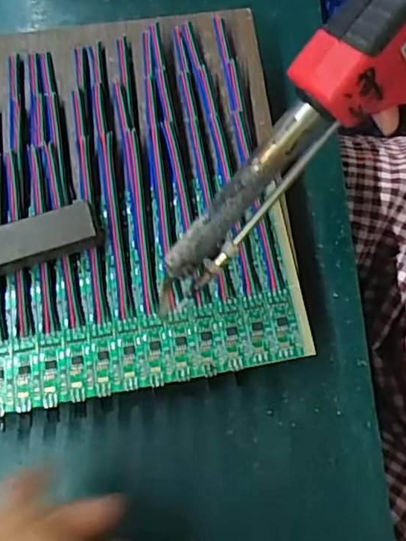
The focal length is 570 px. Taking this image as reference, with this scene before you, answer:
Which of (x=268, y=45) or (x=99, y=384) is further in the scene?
(x=268, y=45)

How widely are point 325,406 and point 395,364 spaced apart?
0.392 ft

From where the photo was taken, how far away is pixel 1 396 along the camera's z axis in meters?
0.266

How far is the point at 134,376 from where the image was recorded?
26.6 centimetres

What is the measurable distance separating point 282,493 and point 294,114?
0.579 ft

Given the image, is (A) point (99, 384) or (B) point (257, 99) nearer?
(A) point (99, 384)

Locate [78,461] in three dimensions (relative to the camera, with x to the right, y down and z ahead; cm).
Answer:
(-5.9, 9.1, 28.8)

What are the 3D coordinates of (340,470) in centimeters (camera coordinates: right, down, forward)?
(6.5, 9.3, 27.9)

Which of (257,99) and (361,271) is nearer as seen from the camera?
(257,99)

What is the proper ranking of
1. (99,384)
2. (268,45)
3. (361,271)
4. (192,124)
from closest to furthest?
(99,384)
(192,124)
(268,45)
(361,271)

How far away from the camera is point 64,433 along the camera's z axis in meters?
0.292

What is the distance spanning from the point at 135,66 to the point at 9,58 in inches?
2.82

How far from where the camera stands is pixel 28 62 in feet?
1.032

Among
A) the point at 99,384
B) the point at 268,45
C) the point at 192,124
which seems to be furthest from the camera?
the point at 268,45

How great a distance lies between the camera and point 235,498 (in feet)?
0.916

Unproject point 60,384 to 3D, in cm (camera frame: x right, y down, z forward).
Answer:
(-6.4, 5.0, 26.7)

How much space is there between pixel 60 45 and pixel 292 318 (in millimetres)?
204

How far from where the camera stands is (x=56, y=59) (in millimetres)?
316

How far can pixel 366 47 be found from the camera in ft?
0.623

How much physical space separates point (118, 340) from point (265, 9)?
24.0 cm

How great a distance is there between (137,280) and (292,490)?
0.122 metres

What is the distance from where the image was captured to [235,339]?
0.268 m

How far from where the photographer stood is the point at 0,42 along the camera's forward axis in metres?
0.323
